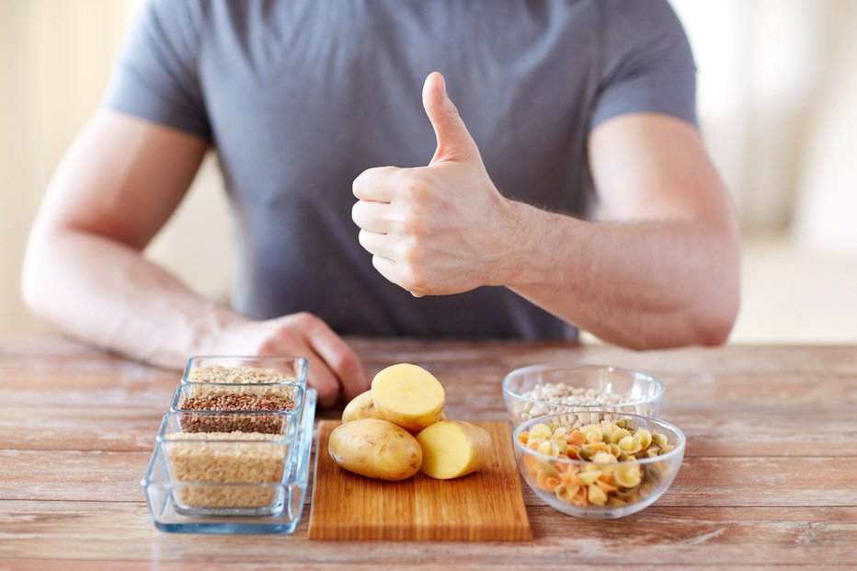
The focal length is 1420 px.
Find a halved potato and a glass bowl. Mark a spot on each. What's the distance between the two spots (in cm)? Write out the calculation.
Halved potato: pixel (453, 449), depth ≈ 120.9 cm
Glass bowl: pixel (597, 472), depth ≈ 112.8 cm
Difference in the image plane ≈ 11.3 cm
Depth difference = 120.9 - 112.8 = 8.1 cm
Straight-line distance = √(difference in the image plane² + depth difference²) = √(11.3² + 8.1²) = 13.9 cm
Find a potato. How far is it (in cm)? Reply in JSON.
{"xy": [375, 450], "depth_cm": 119.2}
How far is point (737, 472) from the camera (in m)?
1.27
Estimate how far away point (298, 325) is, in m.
1.49
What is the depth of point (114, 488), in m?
1.22
